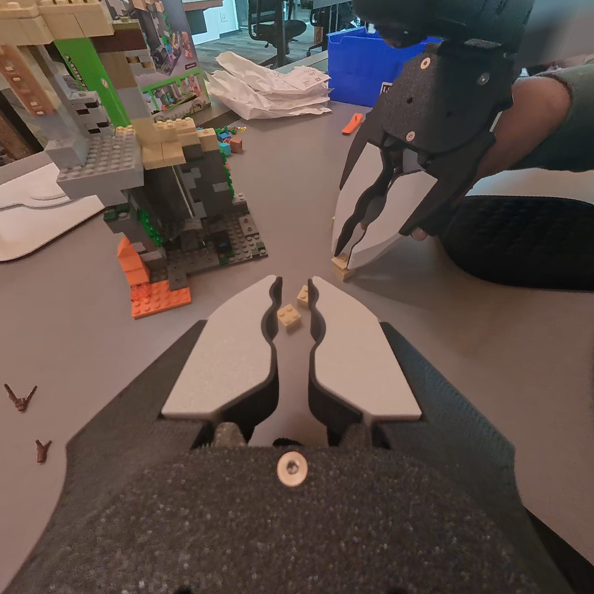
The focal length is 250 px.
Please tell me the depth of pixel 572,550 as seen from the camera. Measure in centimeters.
Approximately 12.0 cm
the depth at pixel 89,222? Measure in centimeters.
Approximately 29.2 cm
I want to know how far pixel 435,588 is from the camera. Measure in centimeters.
Approximately 3.6 cm
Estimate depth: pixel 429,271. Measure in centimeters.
Approximately 24.4 cm
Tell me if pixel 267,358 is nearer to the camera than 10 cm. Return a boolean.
True
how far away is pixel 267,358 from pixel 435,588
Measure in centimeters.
Approximately 5.6 cm
